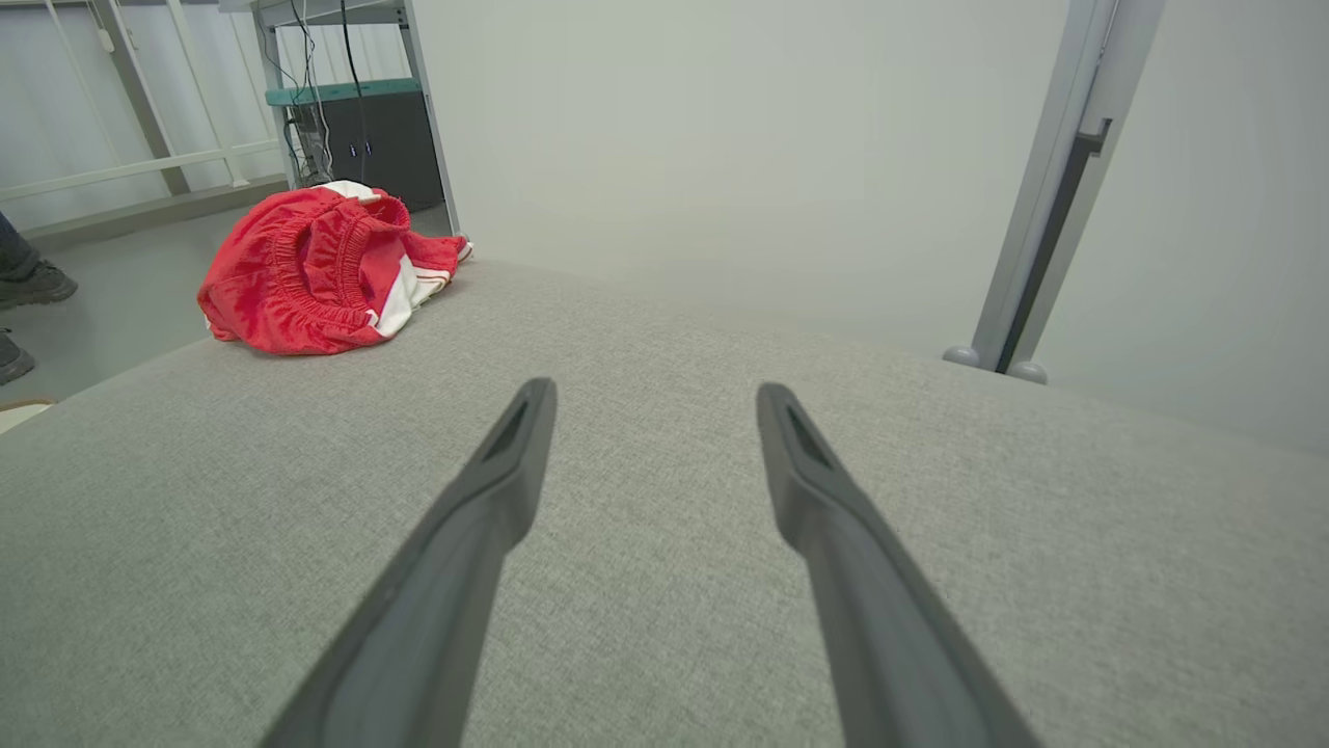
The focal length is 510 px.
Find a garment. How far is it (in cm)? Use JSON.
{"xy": [325, 271], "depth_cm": 39.5}
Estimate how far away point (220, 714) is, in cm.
16.7
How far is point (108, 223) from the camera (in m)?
2.030
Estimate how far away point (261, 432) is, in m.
0.294
